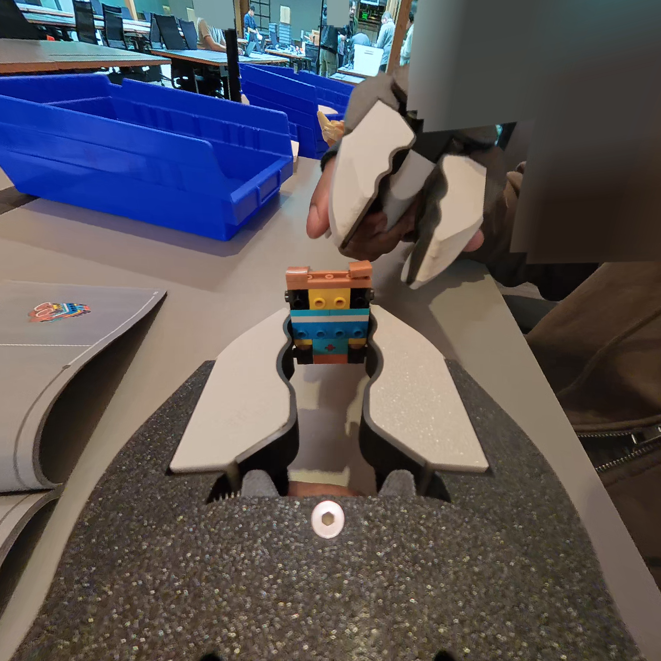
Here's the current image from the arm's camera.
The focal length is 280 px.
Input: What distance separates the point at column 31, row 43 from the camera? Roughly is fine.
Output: 72 inches
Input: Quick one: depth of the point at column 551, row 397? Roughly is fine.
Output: 9 inches
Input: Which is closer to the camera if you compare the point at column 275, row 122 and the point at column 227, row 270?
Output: the point at column 227, row 270
